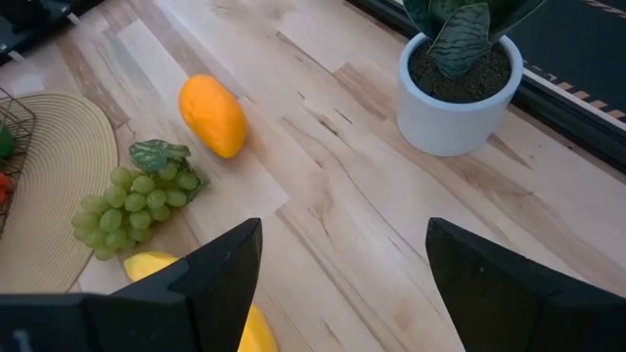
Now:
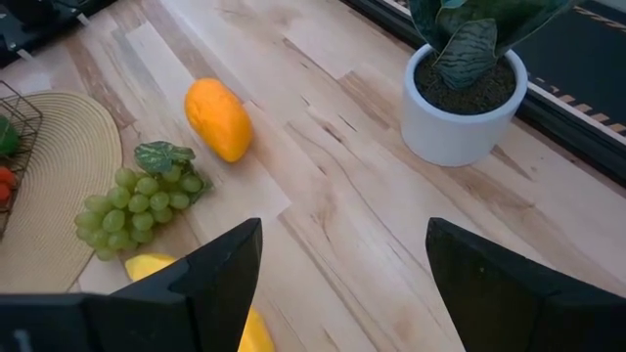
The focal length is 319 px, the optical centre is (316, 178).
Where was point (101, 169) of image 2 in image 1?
[97, 169]
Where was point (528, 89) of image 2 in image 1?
[524, 76]
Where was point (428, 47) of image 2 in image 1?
[422, 36]
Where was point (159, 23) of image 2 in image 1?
[151, 21]
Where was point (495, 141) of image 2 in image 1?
[491, 129]
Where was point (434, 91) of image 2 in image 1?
[429, 80]
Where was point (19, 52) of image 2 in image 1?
[10, 53]
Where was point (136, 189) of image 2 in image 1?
[132, 188]
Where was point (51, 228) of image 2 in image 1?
[48, 229]
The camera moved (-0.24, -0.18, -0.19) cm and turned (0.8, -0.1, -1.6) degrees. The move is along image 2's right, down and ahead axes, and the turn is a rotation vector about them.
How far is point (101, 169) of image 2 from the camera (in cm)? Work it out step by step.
In image 1: (97, 169)
Lens distortion: small
With the camera's turn undone = (97, 169) rotated by (-0.8, 0.1, 1.6) degrees = (98, 167)
Disparity in x = 98 - 101 = -3 px, too small to triangulate
Depth by eye: about 37.9 cm
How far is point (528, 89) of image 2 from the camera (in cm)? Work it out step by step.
In image 1: (524, 76)
Lens distortion: small
With the camera's turn undone = (524, 76) rotated by (-0.8, 0.1, 1.6) degrees = (527, 87)
Disparity in y = 87 - 89 = -2 px, too small to triangulate
Depth by eye: about 30.7 cm
